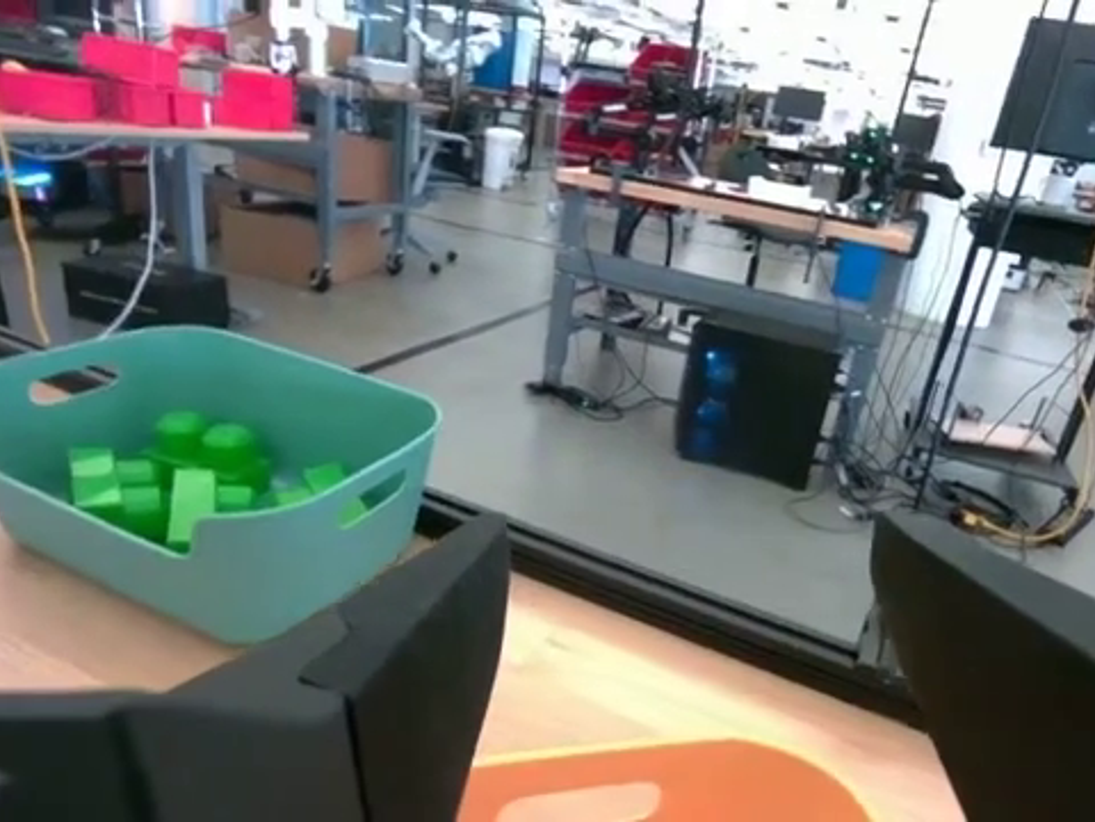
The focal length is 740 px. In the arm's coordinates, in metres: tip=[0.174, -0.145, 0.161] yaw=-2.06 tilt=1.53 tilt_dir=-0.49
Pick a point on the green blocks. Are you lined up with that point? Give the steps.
Green blocks: pixel (183, 485)
Where the gripper would land if lowered vertically: below the image
Gap right in the image ≈ -0.202 m
Gap up in the image ≈ 0.218 m
Image right, in the arm's axes = (cos(yaw), sin(yaw)) = (cos(-2.06), sin(-2.06)) = (-0.470, -0.883)
Image up, in the arm's axes = (-sin(yaw), cos(yaw)) = (0.883, -0.470)
Move = gap right × image right + gap up × image up = -0.202 × (-0.470, -0.883) + 0.218 × (0.883, -0.470) = (0.287, 0.076) m
New position = tip + move = (0.174, -0.145) + (0.287, 0.076) = (0.461, -0.069) m
Distance to move = √(0.287² + 0.076²) = 0.297 m
Lined up (within 0.02 m)? 0.297 ≥ 0.02, so no
